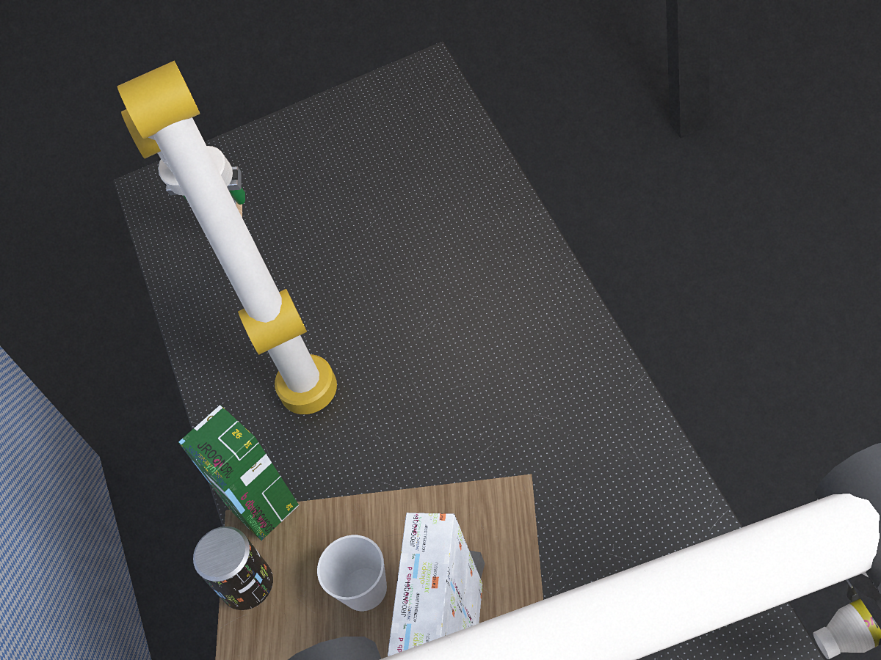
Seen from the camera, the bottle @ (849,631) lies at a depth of 121 centimeters.
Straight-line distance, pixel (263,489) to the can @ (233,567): 12 centimeters.
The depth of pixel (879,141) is 275 centimeters.
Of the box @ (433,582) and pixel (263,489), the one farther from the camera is pixel (263,489).
